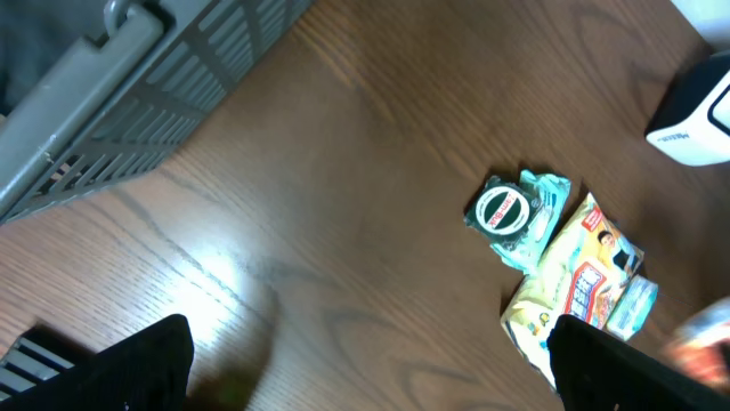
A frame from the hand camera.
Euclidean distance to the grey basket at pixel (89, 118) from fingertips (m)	0.117
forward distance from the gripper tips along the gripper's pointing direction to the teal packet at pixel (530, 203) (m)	0.295
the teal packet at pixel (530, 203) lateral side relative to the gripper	right
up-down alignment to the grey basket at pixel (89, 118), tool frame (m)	up: 0.044
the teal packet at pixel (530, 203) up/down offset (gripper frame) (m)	down: 0.104
